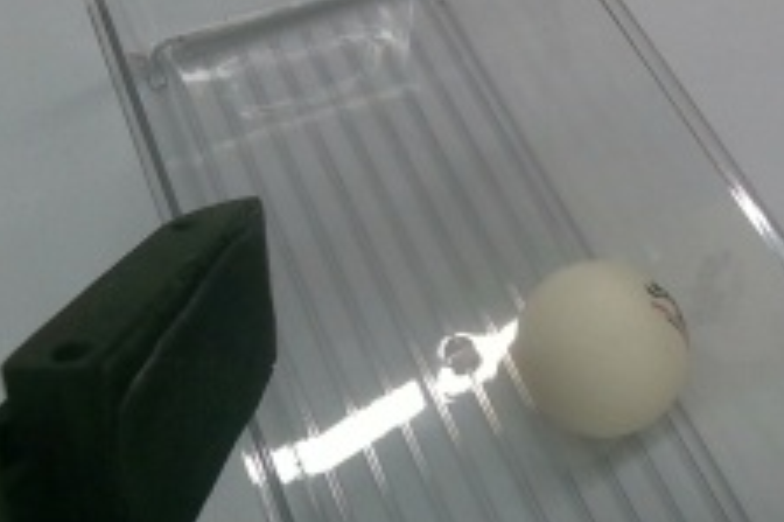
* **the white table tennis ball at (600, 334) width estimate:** 3.8 cm
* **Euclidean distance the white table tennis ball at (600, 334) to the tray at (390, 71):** 11.1 cm
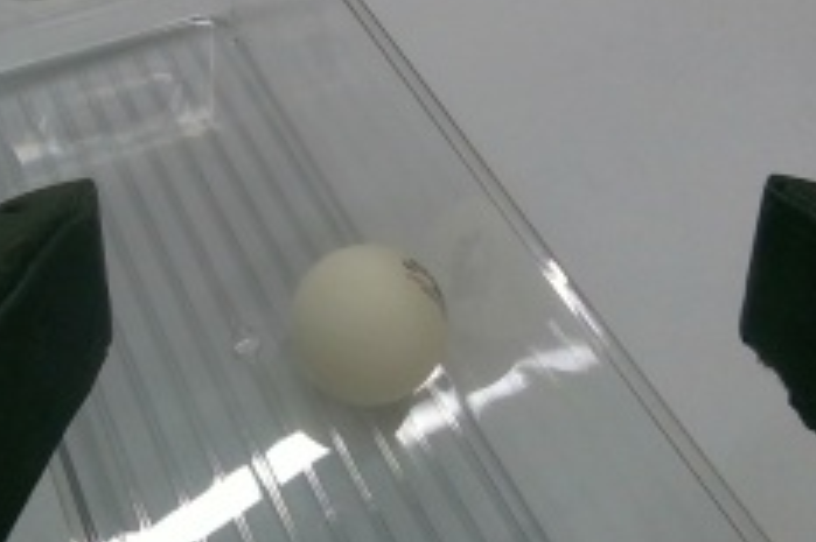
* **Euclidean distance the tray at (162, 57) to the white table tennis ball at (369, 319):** 13.4 cm
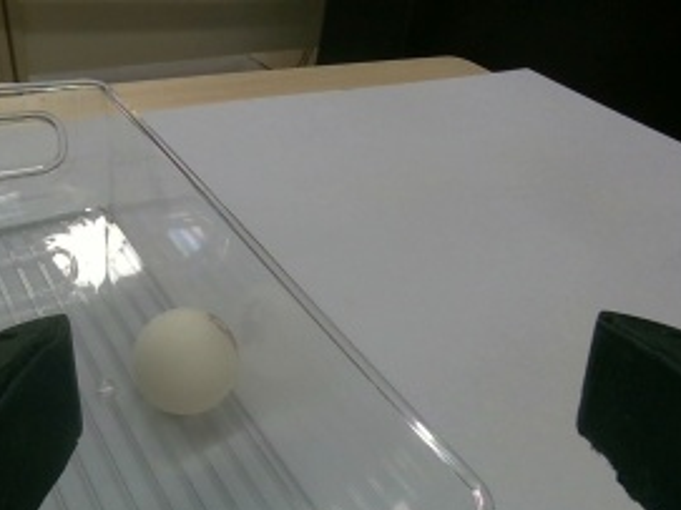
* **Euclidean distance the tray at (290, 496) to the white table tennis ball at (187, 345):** 6.8 cm
